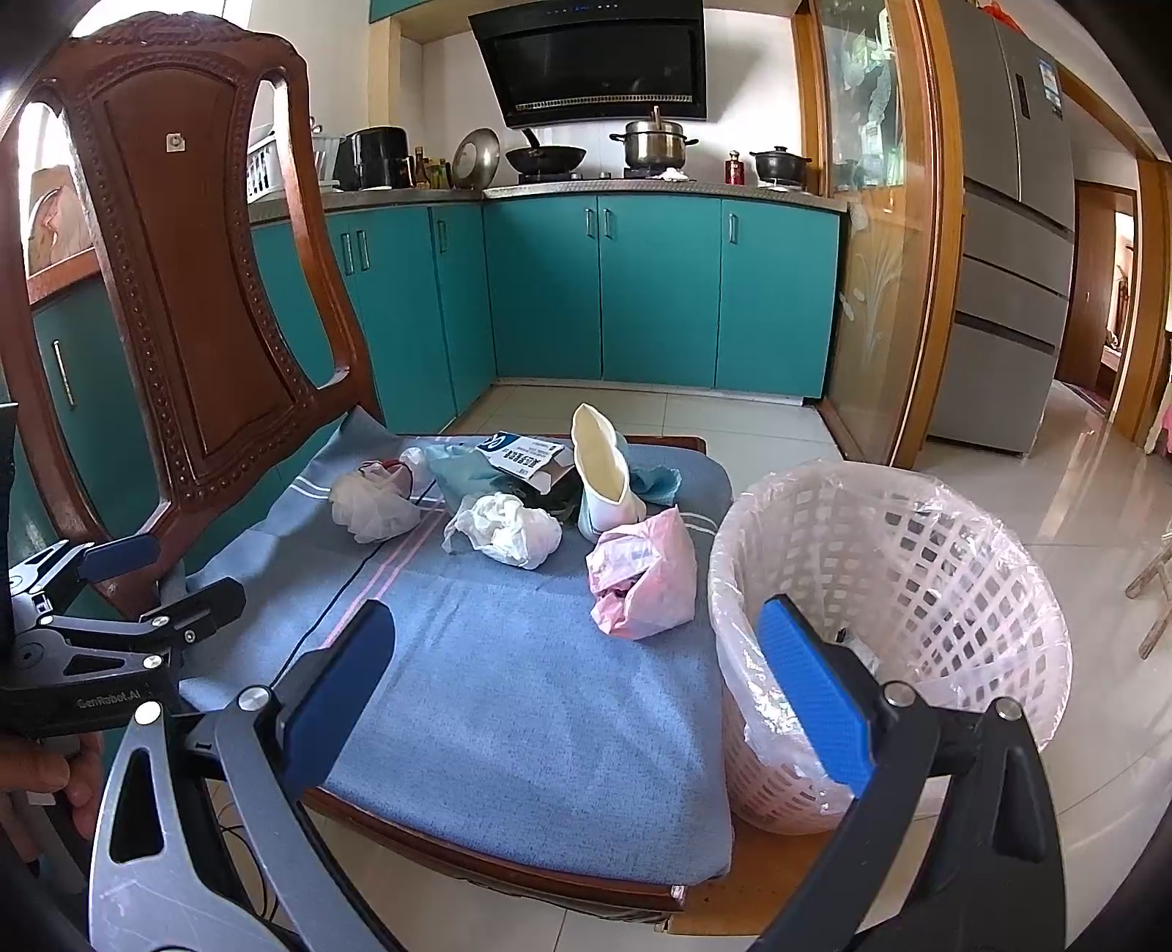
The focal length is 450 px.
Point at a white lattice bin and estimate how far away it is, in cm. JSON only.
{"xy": [887, 630], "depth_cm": 34.9}
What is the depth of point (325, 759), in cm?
6.5
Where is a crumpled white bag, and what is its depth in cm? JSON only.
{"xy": [506, 529], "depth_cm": 31.1}
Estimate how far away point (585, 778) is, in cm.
18.7
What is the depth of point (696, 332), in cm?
150.9
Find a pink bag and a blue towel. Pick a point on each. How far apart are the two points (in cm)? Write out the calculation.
Pink bag: at (645, 579), depth ≈ 24.0 cm
Blue towel: at (513, 696), depth ≈ 23.3 cm
Gap across the image ≈ 10.1 cm
Depth gap = 24.0 − 23.3 = 0.7 cm
Distance = √(gap across the image² + depth gap²) = √(10.1² + 0.7²) = 10.1 cm
